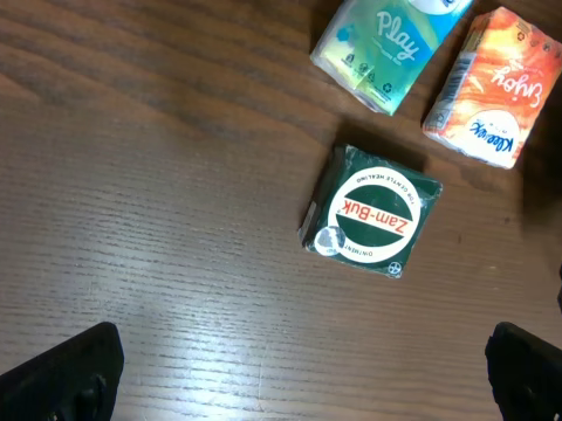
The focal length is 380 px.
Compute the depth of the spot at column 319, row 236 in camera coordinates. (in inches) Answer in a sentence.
Measured from the camera, the spot at column 319, row 236 is 8.0 in away.
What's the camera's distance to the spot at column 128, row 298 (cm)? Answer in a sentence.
The range from the camera to the spot at column 128, row 298 is 22.0 cm.
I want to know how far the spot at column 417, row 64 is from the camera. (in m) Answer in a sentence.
The distance from the camera to the spot at column 417, row 64 is 0.186 m.
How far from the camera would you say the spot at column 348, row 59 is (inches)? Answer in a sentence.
Relative to the camera, the spot at column 348, row 59 sits at a depth of 7.1 in.
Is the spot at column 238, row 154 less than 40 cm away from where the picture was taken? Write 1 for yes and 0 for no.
1
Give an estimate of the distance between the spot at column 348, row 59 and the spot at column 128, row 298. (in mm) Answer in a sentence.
Measured point to point, the spot at column 348, row 59 and the spot at column 128, row 298 are 176 mm apart.
